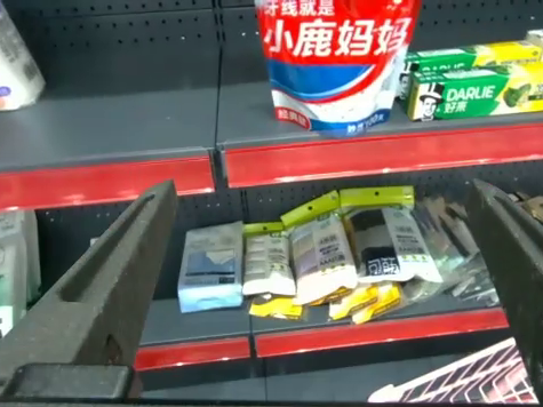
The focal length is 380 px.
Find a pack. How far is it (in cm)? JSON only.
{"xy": [335, 40], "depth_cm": 32.6}
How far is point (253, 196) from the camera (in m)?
0.798
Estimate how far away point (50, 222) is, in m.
0.795
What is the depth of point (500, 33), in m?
0.621
